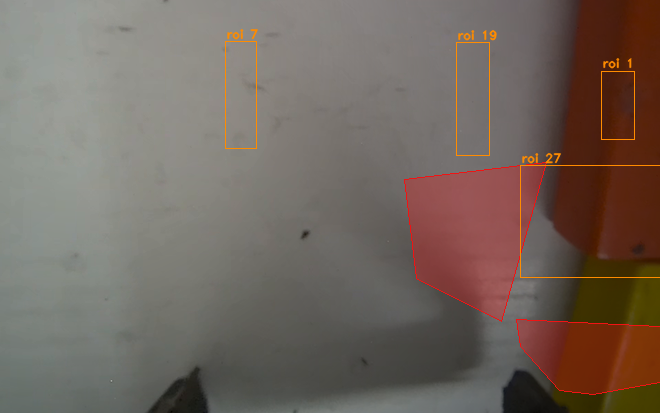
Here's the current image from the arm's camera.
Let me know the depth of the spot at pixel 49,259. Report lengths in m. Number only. 0.088
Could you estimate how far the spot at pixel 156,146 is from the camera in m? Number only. 0.082
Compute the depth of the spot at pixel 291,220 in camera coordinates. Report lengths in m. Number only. 0.089
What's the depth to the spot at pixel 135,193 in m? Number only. 0.085
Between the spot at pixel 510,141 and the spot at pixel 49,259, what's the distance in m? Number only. 0.087
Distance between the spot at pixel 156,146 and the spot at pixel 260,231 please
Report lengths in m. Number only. 0.024
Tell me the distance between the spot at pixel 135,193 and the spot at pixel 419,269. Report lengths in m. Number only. 0.055
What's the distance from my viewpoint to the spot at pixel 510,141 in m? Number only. 0.087
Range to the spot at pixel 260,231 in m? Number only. 0.090
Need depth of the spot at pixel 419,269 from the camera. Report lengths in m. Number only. 0.095
